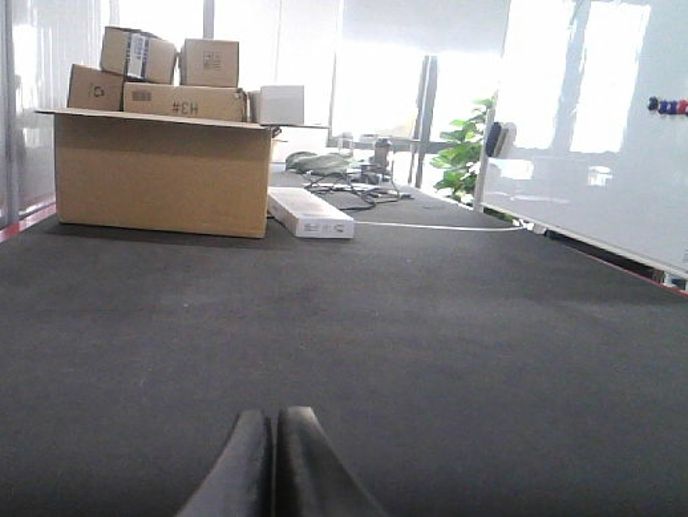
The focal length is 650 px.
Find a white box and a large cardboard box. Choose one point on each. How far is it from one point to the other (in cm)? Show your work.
White box: pixel (306, 213), depth ≈ 154.4 cm
Large cardboard box: pixel (132, 169), depth ≈ 137.6 cm
Difference across the image ≈ 38.0 cm
Depth difference = 154.4 - 137.6 = 16.8 cm
Straight-line distance = √(difference across the image² + depth difference²) = √(38.0² + 16.8²) = 41.5 cm
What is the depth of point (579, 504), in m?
0.52
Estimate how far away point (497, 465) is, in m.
0.55
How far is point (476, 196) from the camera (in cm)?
227.9
